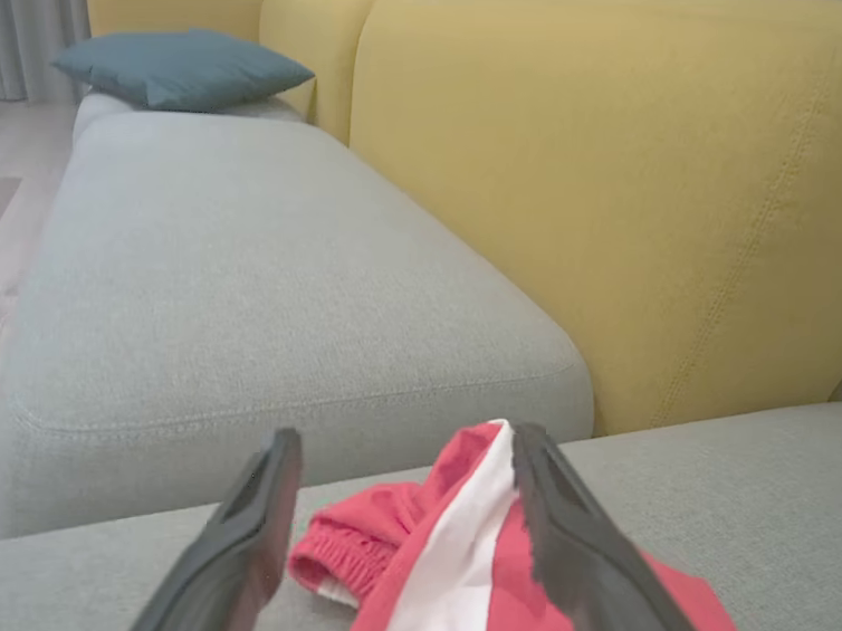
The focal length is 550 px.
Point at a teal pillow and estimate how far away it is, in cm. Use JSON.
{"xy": [180, 67], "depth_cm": 124.5}
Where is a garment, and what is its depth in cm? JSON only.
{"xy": [469, 629], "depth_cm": 19.3}
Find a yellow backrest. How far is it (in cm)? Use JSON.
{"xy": [639, 192], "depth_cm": 54.5}
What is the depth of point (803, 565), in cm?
29.9
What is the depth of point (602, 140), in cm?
58.5
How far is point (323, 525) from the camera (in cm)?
25.5
